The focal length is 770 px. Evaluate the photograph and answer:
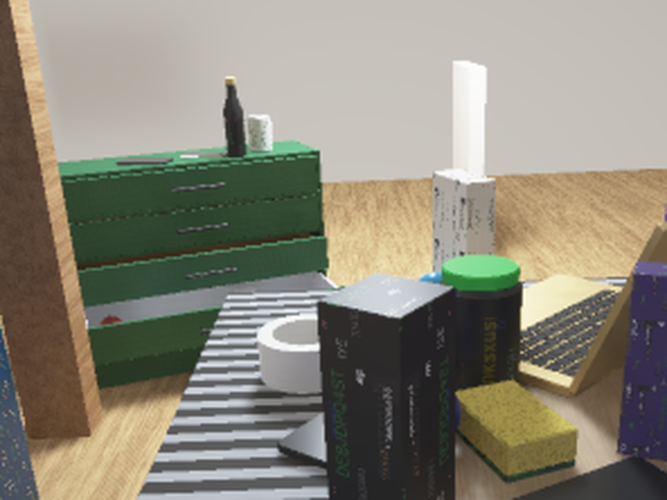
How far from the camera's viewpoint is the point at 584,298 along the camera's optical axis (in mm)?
980

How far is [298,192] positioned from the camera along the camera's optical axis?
247.7 centimetres

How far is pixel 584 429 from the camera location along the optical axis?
0.684 metres

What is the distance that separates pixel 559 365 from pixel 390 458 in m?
0.344

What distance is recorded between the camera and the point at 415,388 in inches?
19.66

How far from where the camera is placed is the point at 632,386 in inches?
24.38

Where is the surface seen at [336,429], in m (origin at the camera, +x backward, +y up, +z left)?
(-0.530, -0.125, -0.002)

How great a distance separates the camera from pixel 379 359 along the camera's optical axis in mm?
489

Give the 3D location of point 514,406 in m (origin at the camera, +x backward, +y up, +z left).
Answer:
(-0.658, -0.137, -0.159)

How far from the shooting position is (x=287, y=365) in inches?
30.80

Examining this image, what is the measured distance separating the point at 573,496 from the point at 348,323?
0.236 meters

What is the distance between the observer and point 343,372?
51.2cm
